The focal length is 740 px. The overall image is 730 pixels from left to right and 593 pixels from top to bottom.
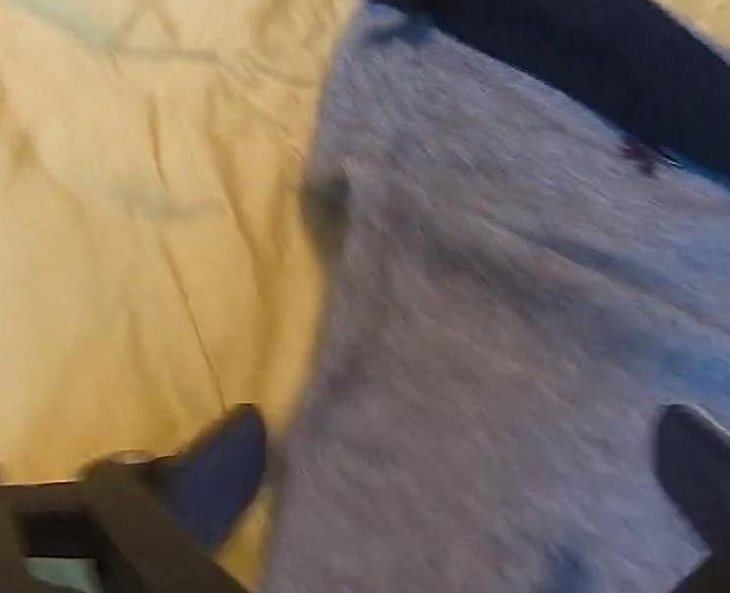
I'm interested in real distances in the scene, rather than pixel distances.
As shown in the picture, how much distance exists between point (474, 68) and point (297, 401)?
0.155 meters

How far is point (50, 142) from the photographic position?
0.166 metres

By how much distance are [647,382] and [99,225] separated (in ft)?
0.547

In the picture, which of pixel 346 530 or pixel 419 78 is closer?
pixel 346 530

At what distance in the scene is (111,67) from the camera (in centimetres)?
18.6

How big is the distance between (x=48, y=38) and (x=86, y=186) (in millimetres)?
50

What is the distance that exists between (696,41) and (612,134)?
128mm

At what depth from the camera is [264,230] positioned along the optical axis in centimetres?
18.5

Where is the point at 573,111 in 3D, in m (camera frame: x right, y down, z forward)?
(0.084, -0.075, 0.285)

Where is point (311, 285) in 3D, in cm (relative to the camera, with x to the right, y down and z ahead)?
(-1.3, -0.3, 18.4)

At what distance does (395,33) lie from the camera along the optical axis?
245mm

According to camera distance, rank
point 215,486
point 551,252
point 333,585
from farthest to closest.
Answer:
point 551,252
point 333,585
point 215,486

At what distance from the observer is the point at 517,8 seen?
28.3cm

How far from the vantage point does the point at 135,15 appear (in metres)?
0.199

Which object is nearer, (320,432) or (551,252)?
(320,432)

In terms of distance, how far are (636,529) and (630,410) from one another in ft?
0.125

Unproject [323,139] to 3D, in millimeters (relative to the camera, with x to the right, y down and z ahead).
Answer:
(-12, -44, 206)

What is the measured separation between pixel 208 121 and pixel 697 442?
145 mm

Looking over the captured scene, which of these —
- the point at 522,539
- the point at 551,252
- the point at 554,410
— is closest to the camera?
the point at 522,539

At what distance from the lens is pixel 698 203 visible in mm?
301

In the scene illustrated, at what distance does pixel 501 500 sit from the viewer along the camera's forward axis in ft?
0.570

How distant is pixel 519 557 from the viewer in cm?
16.8

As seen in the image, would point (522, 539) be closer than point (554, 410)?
Yes
